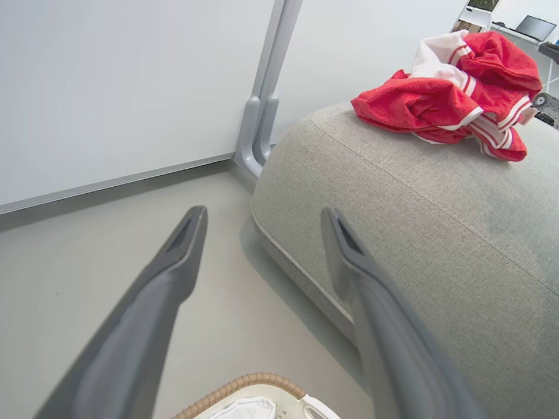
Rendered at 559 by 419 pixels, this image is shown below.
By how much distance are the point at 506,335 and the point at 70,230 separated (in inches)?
27.79

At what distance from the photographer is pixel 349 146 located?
0.417 metres

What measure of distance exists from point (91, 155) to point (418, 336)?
58.9cm

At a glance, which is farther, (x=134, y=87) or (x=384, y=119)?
(x=134, y=87)

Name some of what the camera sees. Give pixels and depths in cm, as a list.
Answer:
- white partition wall (57,105): 40.2 cm
- clothing (442,99): 38.2 cm
- seat (464,233): 34.8 cm

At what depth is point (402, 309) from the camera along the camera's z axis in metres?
0.070

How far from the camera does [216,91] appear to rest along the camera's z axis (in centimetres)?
60.5

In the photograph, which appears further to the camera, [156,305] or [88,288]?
[88,288]

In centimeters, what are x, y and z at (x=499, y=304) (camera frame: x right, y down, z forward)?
(24.4, 10.5, 32.9)

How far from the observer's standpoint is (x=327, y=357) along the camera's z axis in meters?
0.529

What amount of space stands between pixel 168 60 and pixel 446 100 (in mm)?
449

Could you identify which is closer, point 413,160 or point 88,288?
point 413,160

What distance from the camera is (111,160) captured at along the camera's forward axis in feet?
1.748

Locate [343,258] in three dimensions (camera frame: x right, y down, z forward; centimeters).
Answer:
(1.8, 1.4, 8.4)

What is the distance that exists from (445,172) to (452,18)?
3.840 ft

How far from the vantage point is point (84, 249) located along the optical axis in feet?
1.680

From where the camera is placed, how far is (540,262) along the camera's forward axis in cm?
32.6

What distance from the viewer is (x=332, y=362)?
525mm
